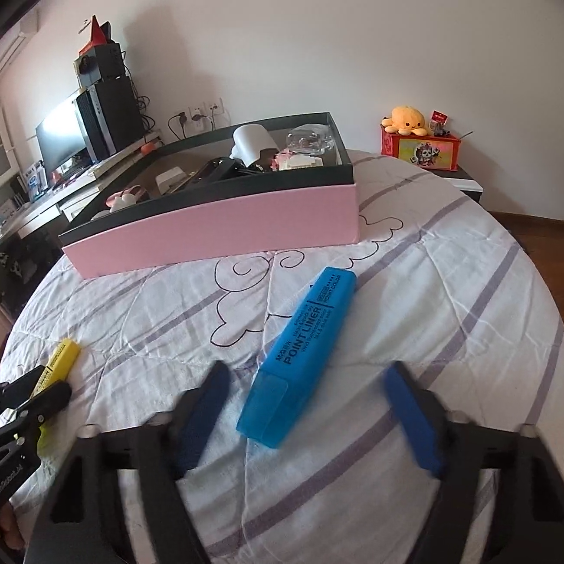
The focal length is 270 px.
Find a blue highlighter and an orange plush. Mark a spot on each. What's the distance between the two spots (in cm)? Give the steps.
Blue highlighter: pixel (300, 352), depth ≈ 11.8 cm
Orange plush: pixel (407, 119), depth ≈ 84.9 cm
Gap across the image ≈ 84.6 cm
Depth gap = 84.9 - 11.8 = 73.1 cm
Straight-line distance = sqrt(gap across the image^2 + depth gap^2) = sqrt(84.6^2 + 73.1^2) = 111.8 cm
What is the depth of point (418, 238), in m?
0.180
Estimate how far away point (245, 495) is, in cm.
8.6
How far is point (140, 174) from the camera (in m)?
0.305
